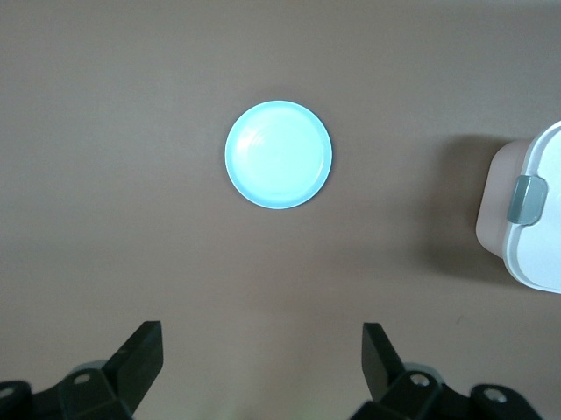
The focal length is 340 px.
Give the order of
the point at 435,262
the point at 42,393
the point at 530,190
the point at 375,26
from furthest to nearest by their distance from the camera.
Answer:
the point at 435,262, the point at 375,26, the point at 530,190, the point at 42,393

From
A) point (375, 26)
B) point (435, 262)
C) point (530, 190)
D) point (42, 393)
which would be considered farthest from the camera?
point (435, 262)

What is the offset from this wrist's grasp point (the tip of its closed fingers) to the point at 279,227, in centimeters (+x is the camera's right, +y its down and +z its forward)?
(0.3, -3.8, 46.2)

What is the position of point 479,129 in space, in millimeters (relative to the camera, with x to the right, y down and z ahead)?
(339, -146, 581)

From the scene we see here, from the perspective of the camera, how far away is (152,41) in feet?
1.927

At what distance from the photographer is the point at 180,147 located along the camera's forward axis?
0.613m

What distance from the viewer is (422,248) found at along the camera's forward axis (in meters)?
0.619

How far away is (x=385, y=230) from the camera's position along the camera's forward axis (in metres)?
0.617

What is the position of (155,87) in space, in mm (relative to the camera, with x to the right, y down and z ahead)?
(-226, -225, 599)

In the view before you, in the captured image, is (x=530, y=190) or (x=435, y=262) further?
(x=435, y=262)

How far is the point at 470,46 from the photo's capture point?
0.563 meters

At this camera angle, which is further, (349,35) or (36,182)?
(36,182)

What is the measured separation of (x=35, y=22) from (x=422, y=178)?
733mm

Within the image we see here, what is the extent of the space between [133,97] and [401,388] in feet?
2.104

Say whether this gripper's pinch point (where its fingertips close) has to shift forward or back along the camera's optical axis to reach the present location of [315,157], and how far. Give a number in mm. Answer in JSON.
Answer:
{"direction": "forward", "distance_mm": 432}

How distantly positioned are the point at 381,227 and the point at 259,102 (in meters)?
0.312

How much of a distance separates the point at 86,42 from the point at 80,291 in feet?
1.528

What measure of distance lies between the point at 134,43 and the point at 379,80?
1.410 feet

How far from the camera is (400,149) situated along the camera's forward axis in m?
0.594

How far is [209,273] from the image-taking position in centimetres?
64.6

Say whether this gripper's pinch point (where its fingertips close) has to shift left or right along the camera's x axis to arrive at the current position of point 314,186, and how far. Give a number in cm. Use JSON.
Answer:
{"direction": "right", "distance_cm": 6.5}

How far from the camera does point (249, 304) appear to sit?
2.138ft

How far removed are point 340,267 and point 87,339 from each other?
0.529 meters

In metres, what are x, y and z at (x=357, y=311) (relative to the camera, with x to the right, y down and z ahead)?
(0.140, 0.187, 0.644)

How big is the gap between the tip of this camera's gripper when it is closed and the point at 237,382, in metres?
0.590

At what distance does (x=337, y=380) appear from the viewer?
2.188 ft

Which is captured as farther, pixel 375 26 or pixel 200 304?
pixel 200 304
